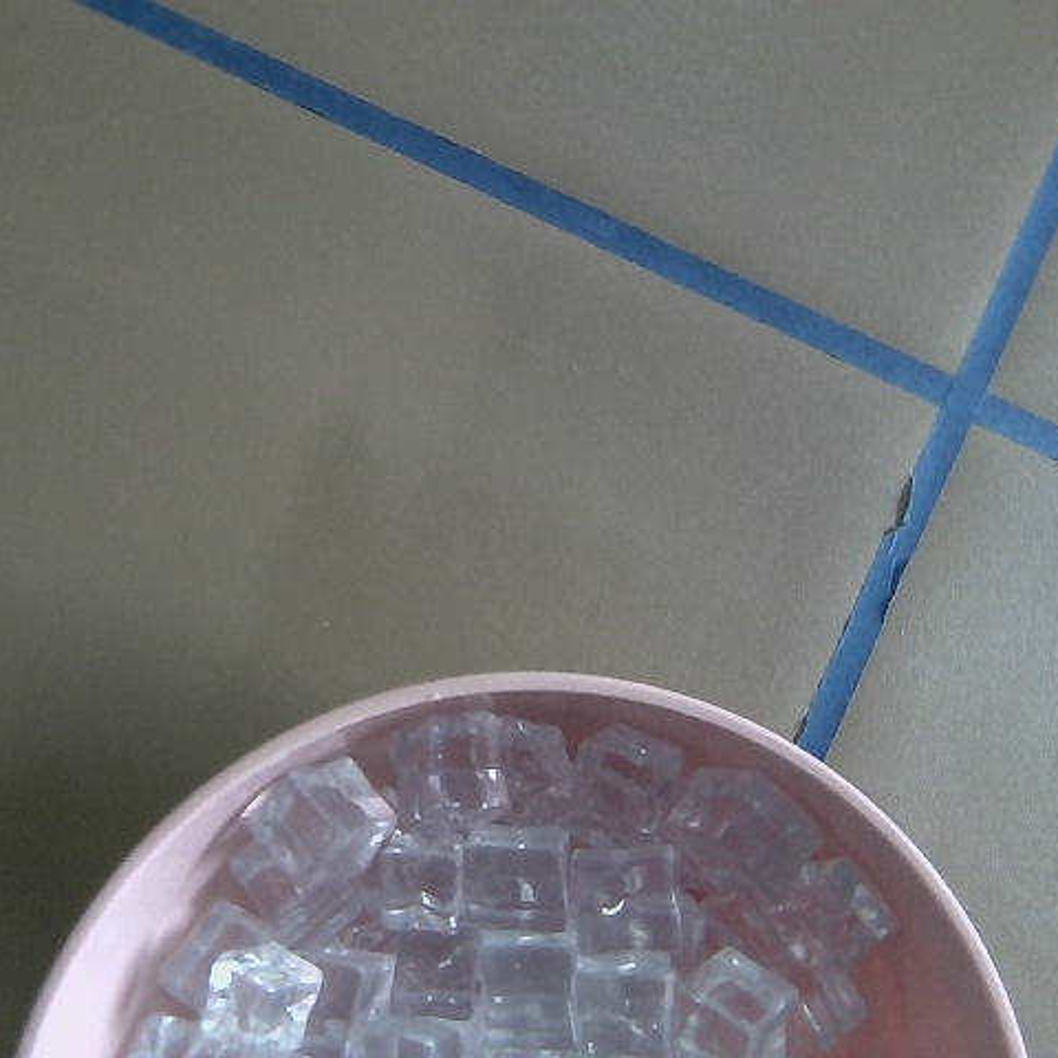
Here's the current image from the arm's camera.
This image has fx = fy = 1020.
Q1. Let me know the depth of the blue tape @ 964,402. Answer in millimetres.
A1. 308 mm

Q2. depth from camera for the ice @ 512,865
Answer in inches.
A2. 9.3 in

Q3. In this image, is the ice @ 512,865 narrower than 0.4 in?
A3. No

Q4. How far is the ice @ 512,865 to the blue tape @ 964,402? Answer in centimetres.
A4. 19.5 cm

